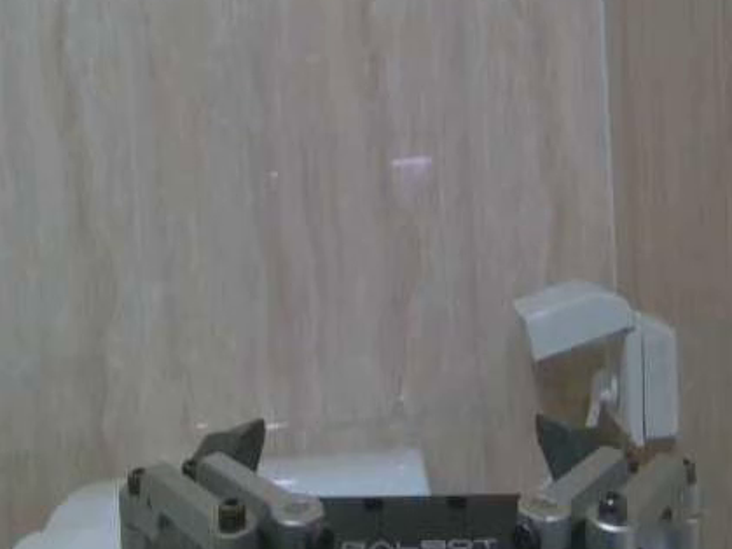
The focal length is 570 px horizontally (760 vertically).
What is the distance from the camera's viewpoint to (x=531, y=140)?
719 millimetres

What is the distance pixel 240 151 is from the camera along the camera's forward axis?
2.400 ft

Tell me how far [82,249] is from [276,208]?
256mm

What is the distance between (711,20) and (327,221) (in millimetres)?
446

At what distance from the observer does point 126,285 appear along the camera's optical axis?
74.7 centimetres

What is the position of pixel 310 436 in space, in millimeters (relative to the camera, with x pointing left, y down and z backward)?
(74, 158, -748)

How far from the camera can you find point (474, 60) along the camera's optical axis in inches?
28.20

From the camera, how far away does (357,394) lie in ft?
2.438

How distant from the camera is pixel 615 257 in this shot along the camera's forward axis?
72.2cm

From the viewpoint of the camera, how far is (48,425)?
0.760 meters

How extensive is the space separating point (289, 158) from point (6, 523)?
0.525 metres

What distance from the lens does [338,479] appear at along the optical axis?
0.594 metres

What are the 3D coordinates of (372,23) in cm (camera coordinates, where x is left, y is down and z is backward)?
(-0.8, -23.8, -71.8)

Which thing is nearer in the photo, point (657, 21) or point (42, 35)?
point (657, 21)

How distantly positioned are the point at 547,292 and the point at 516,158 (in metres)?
0.140

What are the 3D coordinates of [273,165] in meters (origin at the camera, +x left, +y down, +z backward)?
(0.120, -0.105, -0.731)

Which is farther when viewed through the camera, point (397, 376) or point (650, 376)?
point (397, 376)

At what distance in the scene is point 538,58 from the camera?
71.4cm

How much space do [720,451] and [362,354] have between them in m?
0.403

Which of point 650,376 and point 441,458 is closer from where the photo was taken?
point 650,376

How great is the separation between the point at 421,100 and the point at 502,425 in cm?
33.0
